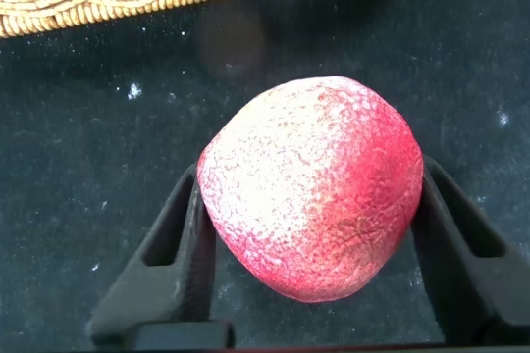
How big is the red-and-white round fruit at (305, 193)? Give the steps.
Actual span ≈ 6.3 cm
Opposite edges: (242, 262), (388, 104)
Span in pixels = √((388 − 242)² + (262 − 104)²) = 215 px
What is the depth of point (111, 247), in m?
0.140
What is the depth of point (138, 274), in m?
0.077
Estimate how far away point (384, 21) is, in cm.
13.0
